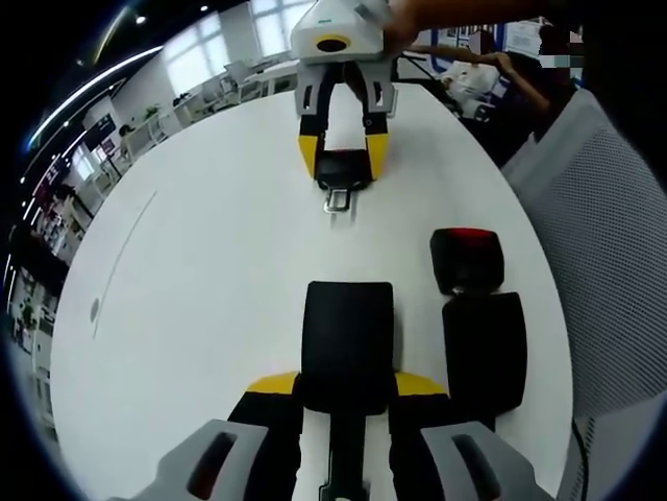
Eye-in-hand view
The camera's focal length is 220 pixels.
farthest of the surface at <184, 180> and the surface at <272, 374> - the surface at <184, 180>
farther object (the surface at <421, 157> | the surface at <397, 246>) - the surface at <421, 157>
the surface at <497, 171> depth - 221 mm
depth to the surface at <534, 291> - 143 mm
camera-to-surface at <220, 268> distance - 182 mm
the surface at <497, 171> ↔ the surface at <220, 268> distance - 341 mm
